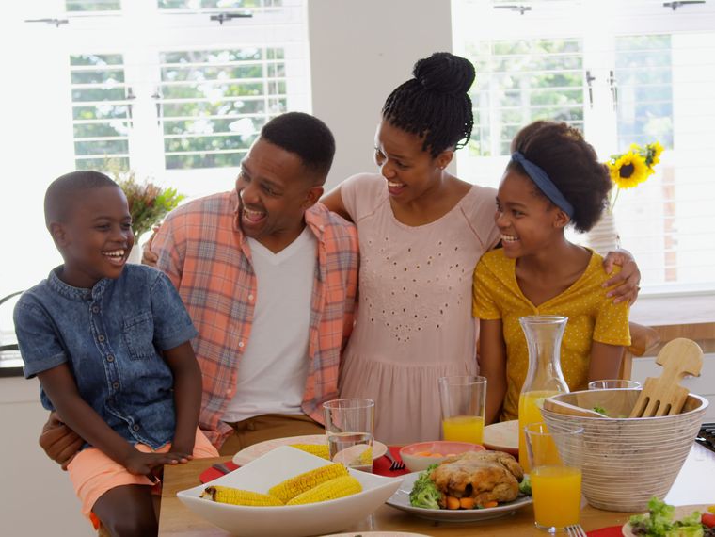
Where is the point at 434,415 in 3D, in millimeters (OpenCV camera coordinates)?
(173, 333, 2256)

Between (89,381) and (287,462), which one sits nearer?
(287,462)

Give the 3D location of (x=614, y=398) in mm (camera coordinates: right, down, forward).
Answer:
(397, 200, 1532)

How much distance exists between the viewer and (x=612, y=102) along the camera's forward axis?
12.1 ft

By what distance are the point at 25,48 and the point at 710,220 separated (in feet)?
8.49

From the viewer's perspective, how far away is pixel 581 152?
6.88ft

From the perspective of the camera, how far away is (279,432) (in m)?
2.16

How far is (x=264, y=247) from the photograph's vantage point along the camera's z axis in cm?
226

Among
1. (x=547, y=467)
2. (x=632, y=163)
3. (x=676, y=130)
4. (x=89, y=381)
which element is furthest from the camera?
(x=676, y=130)

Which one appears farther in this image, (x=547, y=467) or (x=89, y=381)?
(x=89, y=381)

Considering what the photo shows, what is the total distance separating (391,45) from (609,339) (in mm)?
1679

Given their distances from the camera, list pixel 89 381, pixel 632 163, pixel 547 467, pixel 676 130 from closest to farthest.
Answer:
pixel 547 467
pixel 89 381
pixel 632 163
pixel 676 130

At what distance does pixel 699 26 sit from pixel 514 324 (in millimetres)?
2106

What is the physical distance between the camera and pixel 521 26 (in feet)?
12.1

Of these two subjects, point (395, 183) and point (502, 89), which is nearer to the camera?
point (395, 183)

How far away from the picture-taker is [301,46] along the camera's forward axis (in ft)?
11.7

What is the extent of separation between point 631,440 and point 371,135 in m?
2.22

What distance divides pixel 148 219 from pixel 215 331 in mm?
1014

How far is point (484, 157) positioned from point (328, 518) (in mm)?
2511

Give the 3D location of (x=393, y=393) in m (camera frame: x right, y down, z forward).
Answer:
(0.08, 0.28, 2.25)

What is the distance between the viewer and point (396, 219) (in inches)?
90.8

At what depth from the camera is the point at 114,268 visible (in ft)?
6.37

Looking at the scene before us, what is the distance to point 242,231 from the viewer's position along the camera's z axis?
2225 mm
